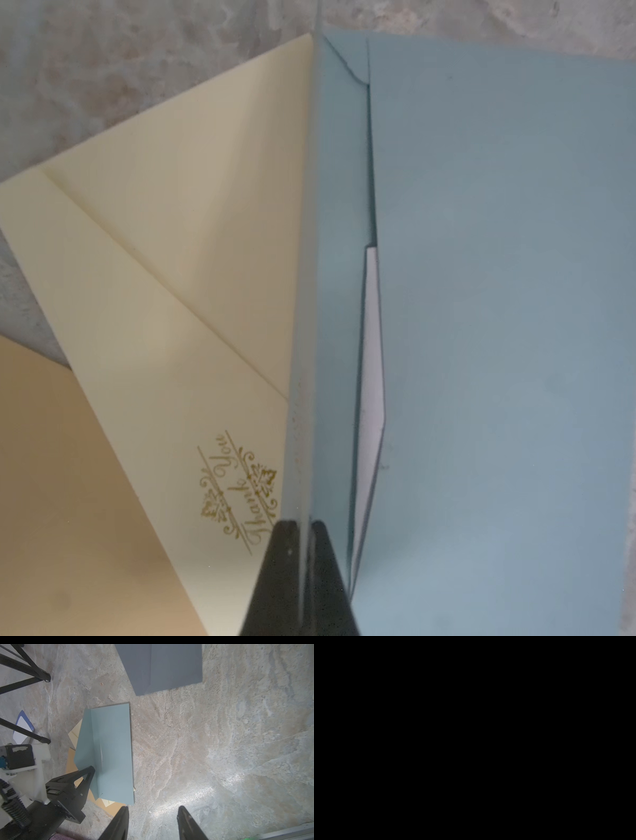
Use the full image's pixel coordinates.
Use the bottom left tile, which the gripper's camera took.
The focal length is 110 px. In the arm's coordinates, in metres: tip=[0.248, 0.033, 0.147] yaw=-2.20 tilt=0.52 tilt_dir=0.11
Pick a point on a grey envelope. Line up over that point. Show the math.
Grey envelope: at (166, 666)
Spot straight below the gripper: (177, 768)
Error right in the image ~ -0.023 m
Error up in the image ~ 0.185 m
Image right, in the arm's axes = (cos(yaw), sin(yaw)) = (cos(-2.20), sin(-2.20)) = (-0.589, -0.808)
Image up, in the arm's axes = (-sin(yaw), cos(yaw)) = (0.808, -0.589)
Move = error right * image right + error up * image up = -0.023 * (-0.589, -0.808) + 0.185 * (0.808, -0.589) = (0.163, -0.090) m
Goal = tip + move = (0.248, 0.033) + (0.163, -0.090) = (0.411, -0.057) m
Distance to move = sqrt(0.163**2 + (-0.090)**2) = 0.186 m
Already lined up (within 0.02 m)? 0.186 >= 0.02, so no
